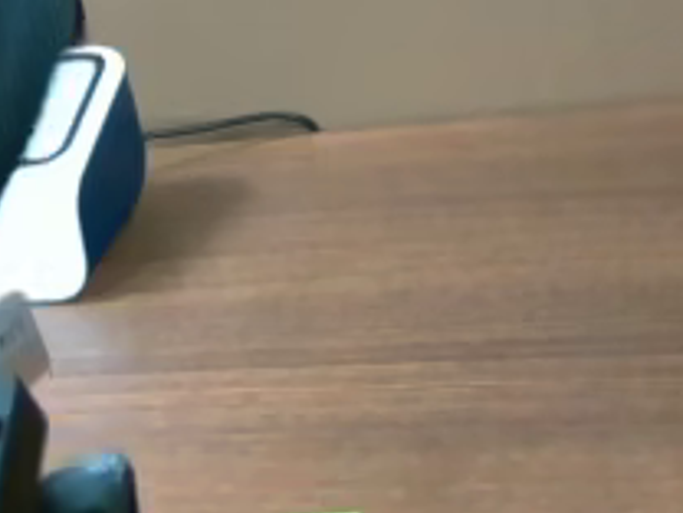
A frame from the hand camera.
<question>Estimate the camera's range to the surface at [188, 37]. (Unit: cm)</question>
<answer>62.4 cm</answer>
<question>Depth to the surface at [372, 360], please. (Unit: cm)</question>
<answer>43.9 cm</answer>
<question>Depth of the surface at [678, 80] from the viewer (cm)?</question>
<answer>60.0 cm</answer>
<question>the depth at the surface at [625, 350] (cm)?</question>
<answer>41.9 cm</answer>
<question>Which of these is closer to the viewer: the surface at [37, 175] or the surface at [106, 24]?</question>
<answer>The surface at [37, 175]</answer>
